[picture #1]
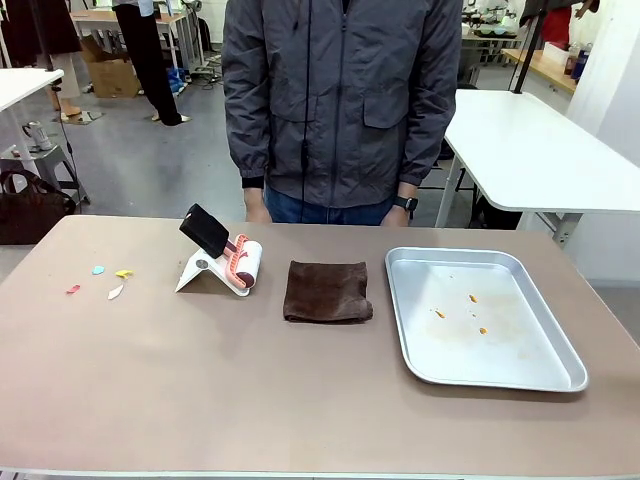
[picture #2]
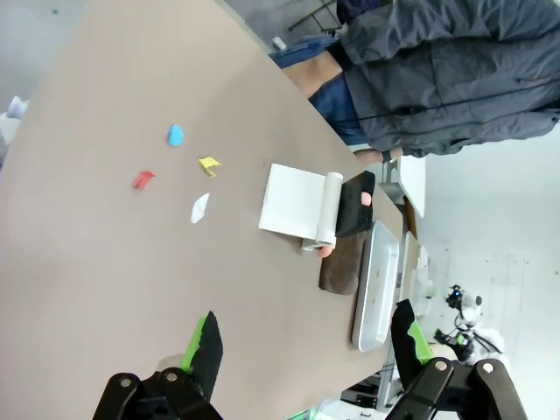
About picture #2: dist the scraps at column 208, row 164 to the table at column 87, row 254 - 180 mm
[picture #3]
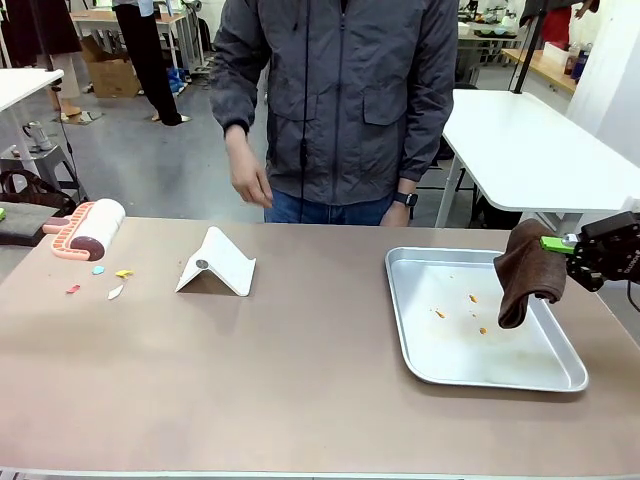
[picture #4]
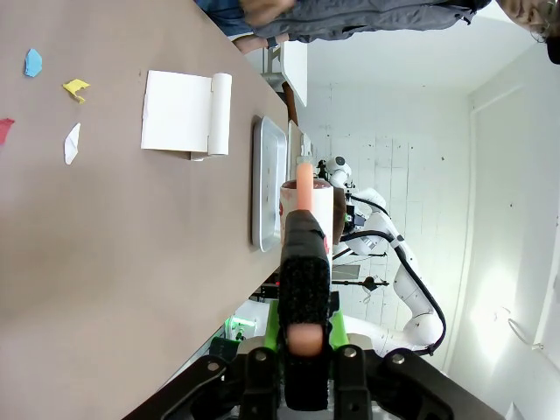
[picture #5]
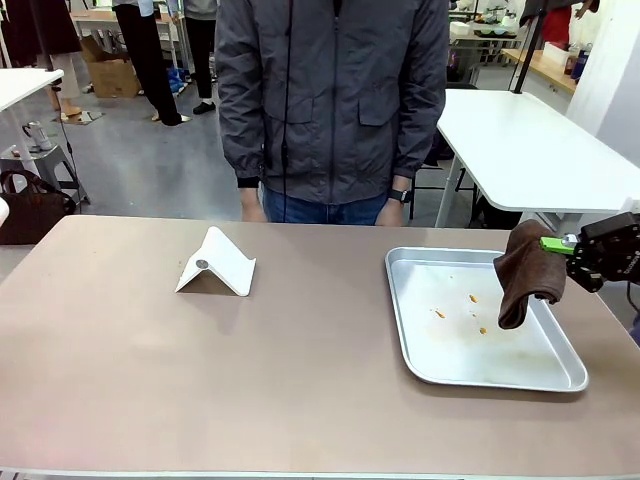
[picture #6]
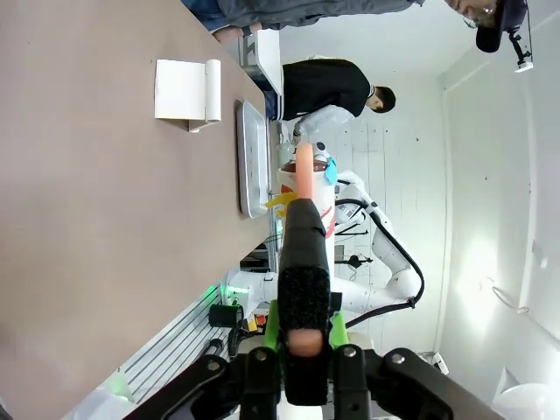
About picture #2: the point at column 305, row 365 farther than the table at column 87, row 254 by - 328 mm
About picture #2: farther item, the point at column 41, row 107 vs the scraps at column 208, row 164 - the scraps at column 208, row 164
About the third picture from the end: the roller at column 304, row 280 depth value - 119 mm
